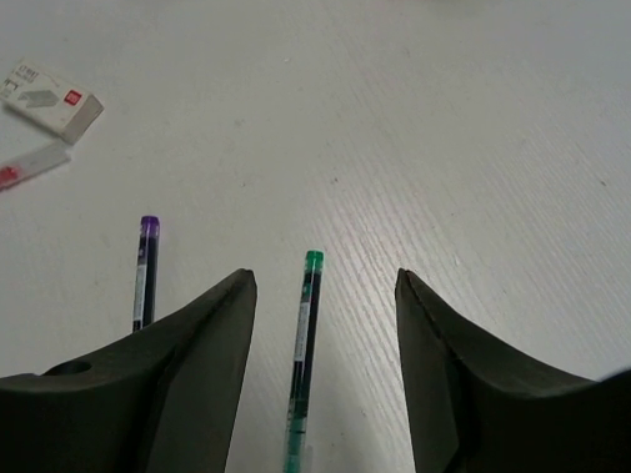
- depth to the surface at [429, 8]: 32.3 cm
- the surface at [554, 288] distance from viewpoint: 26.0 cm
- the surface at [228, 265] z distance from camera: 27.4 cm
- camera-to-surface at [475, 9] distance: 32.1 cm
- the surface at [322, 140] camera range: 29.5 cm
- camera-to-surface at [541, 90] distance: 29.9 cm
